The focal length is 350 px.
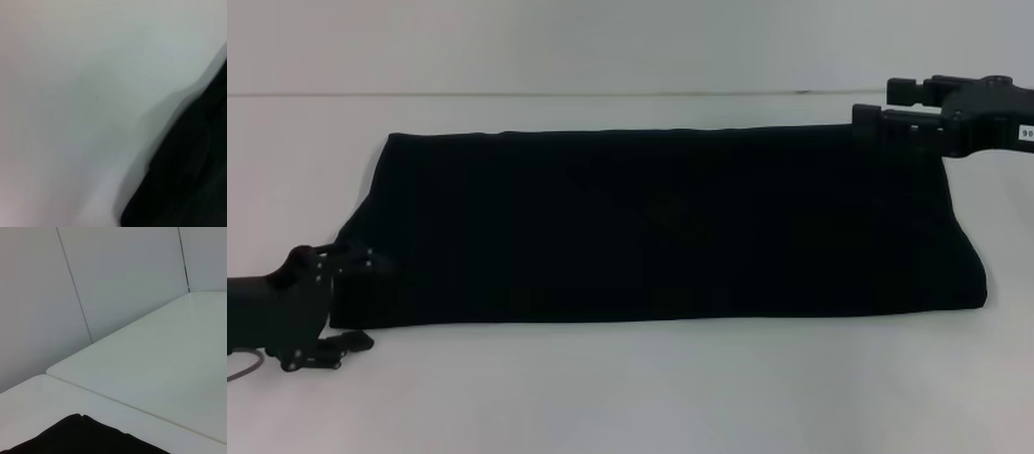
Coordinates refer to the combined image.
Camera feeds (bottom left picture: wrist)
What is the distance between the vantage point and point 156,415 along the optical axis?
1.846ft

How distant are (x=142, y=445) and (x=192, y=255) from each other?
0.73m

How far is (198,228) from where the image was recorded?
3.317 feet

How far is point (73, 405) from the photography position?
2.205 feet

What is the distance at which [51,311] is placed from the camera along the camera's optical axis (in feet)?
3.03

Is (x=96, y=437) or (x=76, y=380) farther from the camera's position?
(x=76, y=380)

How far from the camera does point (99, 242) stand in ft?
3.12

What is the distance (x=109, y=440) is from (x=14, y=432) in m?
0.20

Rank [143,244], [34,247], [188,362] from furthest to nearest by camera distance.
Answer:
[143,244], [34,247], [188,362]

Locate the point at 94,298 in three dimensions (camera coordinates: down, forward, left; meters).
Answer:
(-0.117, 0.985, 0.052)

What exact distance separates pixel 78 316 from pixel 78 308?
2.1 centimetres

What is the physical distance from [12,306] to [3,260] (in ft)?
0.35

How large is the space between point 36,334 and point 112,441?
47.1 cm

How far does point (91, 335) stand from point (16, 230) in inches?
13.29

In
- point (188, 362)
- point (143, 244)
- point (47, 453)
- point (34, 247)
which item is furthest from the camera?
point (143, 244)

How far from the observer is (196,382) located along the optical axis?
621 mm

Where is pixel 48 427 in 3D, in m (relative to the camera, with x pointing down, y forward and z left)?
(0.152, 0.621, 0.113)

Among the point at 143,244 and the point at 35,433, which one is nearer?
the point at 35,433

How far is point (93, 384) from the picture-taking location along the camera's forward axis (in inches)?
28.90

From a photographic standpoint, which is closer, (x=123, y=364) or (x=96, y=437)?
(x=96, y=437)

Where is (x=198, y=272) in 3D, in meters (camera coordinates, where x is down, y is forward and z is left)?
(-0.210, 1.079, -0.264)

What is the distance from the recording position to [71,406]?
2.201ft

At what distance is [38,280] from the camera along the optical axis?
89.1 cm
